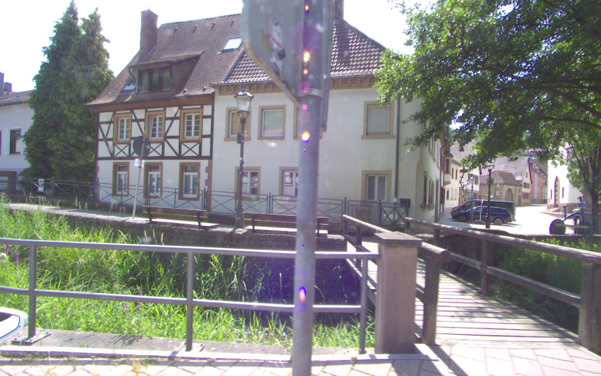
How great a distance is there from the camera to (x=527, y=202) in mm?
73717

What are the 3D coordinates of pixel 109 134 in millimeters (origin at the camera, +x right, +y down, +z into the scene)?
(-11168, -2983, 18101)

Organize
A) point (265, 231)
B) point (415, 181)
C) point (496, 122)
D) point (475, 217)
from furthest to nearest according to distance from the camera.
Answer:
point (475, 217) → point (415, 181) → point (496, 122) → point (265, 231)

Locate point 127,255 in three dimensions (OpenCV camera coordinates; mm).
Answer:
(-4444, 1670, 7885)

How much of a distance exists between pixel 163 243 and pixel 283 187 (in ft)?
24.7

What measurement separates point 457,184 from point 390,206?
3657 cm

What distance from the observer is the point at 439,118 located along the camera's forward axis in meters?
9.33

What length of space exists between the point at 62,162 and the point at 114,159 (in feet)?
15.3

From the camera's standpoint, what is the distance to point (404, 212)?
42.4 ft

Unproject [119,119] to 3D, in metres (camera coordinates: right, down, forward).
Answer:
(-10.52, -3.79, 18.02)

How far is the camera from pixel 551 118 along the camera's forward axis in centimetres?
1292

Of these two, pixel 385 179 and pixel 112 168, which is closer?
pixel 385 179

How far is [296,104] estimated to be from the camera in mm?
2126

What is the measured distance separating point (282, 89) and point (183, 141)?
1586cm

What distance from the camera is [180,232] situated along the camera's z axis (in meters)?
7.75

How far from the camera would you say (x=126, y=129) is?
704 inches

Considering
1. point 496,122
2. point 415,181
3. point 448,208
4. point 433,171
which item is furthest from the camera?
point 448,208

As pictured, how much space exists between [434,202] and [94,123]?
75.3 feet

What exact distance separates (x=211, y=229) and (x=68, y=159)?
1757cm

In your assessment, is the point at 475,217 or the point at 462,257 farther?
the point at 475,217

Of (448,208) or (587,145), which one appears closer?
(587,145)

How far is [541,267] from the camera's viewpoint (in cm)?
901

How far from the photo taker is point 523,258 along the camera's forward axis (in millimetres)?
9726
